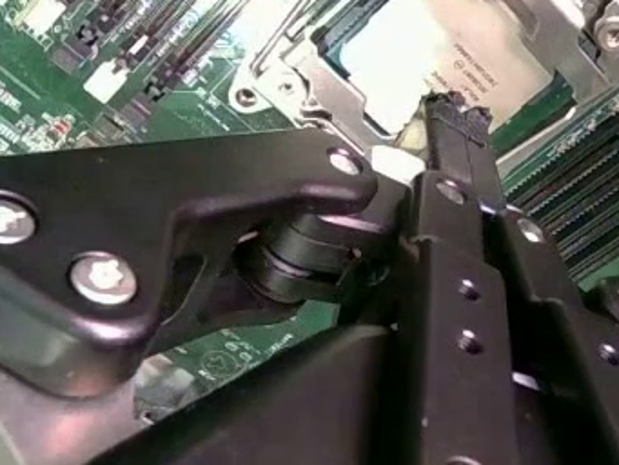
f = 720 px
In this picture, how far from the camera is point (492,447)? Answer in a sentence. That's 6.9 cm.
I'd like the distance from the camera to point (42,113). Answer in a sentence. The depth is 20.7 cm.
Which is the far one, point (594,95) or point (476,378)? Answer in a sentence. Point (594,95) is farther.
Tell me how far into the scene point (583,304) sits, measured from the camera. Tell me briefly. Estimated at 10.8 cm.
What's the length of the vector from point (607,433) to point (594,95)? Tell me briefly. About 11.0 cm.
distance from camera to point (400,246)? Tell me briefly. 10.8 cm or so.
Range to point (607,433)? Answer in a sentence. It's roughly 7.8 cm from the lens.
